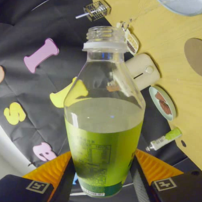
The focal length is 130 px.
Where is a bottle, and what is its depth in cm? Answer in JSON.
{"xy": [103, 118], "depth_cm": 7.1}
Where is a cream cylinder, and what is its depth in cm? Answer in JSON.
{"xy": [143, 70], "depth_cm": 41.4}
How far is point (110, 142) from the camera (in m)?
0.072
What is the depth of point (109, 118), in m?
0.071
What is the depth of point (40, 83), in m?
0.828
